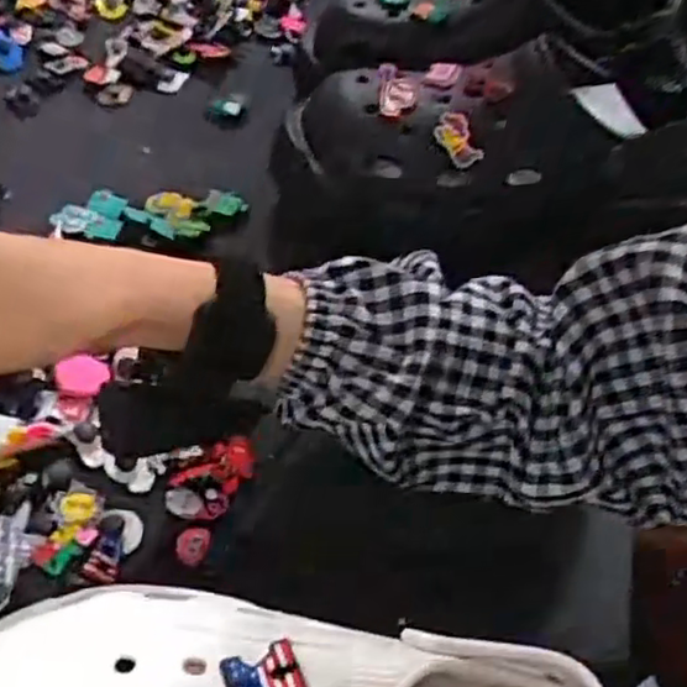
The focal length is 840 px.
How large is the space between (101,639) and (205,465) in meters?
0.135

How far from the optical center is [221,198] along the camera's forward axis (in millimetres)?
542

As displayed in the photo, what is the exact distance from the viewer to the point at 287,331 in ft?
1.155

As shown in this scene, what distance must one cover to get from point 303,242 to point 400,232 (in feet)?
0.197

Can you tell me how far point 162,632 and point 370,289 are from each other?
0.165 metres

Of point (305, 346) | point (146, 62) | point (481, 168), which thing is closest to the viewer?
point (305, 346)

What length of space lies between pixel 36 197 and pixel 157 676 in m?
0.373

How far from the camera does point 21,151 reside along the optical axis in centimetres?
57.1

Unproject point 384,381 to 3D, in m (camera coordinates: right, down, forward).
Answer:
(0.017, 0.016, 0.350)

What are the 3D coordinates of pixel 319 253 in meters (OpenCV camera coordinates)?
(-0.015, -0.055, 0.524)

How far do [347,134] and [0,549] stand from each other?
29.6 centimetres

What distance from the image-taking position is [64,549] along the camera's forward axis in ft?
1.205

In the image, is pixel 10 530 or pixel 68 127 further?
pixel 68 127

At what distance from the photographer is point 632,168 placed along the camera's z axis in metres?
0.511

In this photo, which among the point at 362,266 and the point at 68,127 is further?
the point at 68,127

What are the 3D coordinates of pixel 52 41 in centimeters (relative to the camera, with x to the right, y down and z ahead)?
(-22.1, -22.9, 64.2)

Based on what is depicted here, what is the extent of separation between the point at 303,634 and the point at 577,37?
41.0 centimetres

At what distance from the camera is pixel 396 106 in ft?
1.635

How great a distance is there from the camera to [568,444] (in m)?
0.355

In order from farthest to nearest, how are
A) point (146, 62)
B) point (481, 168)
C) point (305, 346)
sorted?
point (146, 62) → point (481, 168) → point (305, 346)

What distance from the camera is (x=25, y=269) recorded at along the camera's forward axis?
30.2cm

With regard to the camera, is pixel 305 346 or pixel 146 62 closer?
pixel 305 346

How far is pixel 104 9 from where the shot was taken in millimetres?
697
